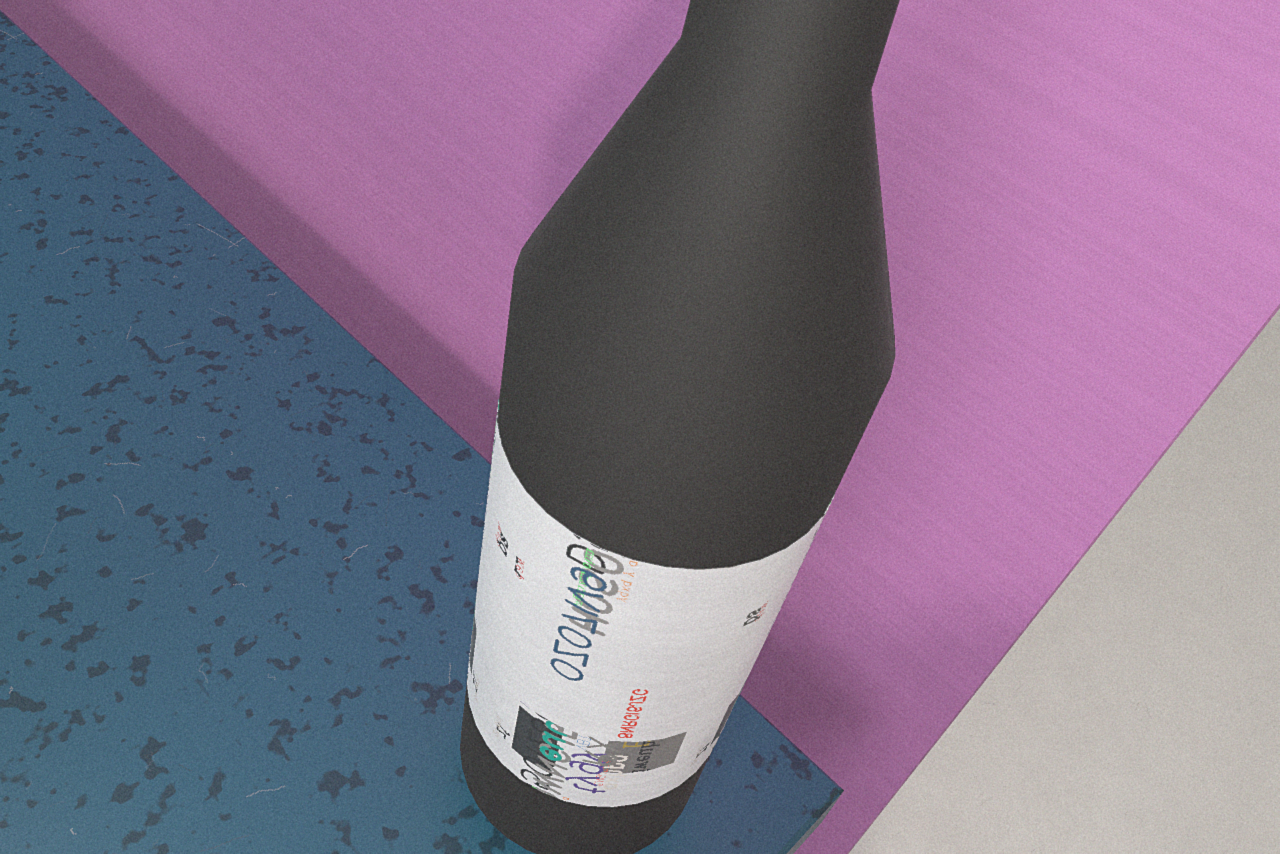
1. I'd like the distance from the camera to the spot at x=457, y=716. Give it in cm. Tell me briefly.
About 34.7 cm from the camera.
2. In this image, which is closer: the spot at x=540, y=847 or the spot at x=321, y=296? Tell me briefly.
Should be the spot at x=540, y=847.
3. Estimate depth: the spot at x=495, y=619. Give it in cm. Tell me briefly.
Estimated at 26.1 cm.
4. Could you tell me how far apart the spot at x=457, y=716 and the spot at x=321, y=296 really are? Give it in cm. Answer in a sentence.
That's roughly 33.1 cm.
5. Could you work out the distance between the spot at x=691, y=109 and the spot at x=1050, y=69? Give it in cm. Tell me briefly.
About 13.9 cm, straight-line.
6. what depth is the spot at x=691, y=109 at
Give it in cm. Answer in a sentence.
The depth is 17.0 cm.
7. Does the camera see the spot at x=1050, y=69 from a shorter distance than the spot at x=905, y=785?
yep
